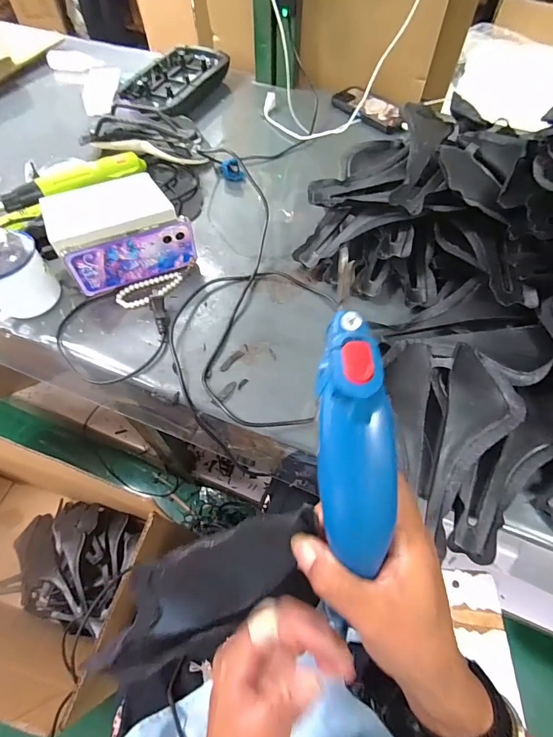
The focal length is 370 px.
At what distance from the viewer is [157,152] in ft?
2.20

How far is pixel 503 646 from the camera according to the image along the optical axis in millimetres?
493

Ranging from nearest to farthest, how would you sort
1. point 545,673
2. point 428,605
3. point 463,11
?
1. point 428,605
2. point 463,11
3. point 545,673

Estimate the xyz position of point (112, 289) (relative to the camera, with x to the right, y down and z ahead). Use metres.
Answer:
(-0.233, -0.112, 0.529)

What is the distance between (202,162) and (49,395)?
35.81 inches

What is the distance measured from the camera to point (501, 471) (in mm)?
390

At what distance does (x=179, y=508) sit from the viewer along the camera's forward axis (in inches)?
46.17

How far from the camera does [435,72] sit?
826mm

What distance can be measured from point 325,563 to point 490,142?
0.57m

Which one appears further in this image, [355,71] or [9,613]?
[9,613]

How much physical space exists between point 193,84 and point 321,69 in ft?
0.95

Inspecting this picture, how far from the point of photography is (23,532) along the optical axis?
3.677 ft

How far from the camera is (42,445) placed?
1.36 meters

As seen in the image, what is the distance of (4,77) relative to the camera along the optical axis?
0.83m

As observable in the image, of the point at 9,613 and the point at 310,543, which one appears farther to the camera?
the point at 9,613

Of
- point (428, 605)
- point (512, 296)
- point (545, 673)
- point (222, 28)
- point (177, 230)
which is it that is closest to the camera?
point (428, 605)

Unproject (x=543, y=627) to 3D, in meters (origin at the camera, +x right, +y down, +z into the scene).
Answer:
(0.660, 0.638, 0.920)

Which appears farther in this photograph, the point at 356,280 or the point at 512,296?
the point at 356,280

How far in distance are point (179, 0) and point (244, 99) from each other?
1.16 metres

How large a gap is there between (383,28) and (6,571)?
5.370 ft

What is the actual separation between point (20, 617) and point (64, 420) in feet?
1.88

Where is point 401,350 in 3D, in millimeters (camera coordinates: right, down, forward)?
(152, -22, 455)

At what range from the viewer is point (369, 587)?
0.654 ft
